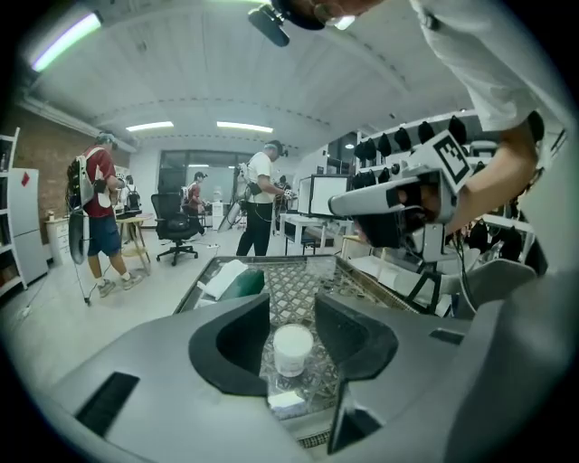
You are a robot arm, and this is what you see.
- shallower of point [198, 292] and point [327, 139]: Point [198, 292].
- deeper object, point [374, 224] vs point [408, 257]: Point [408, 257].
- point [186, 166] distance from lens: 3.6 metres.
- point [270, 123] depth from viewpoint: 2.8 metres.
- point [167, 211] z-depth: 1.7 metres.
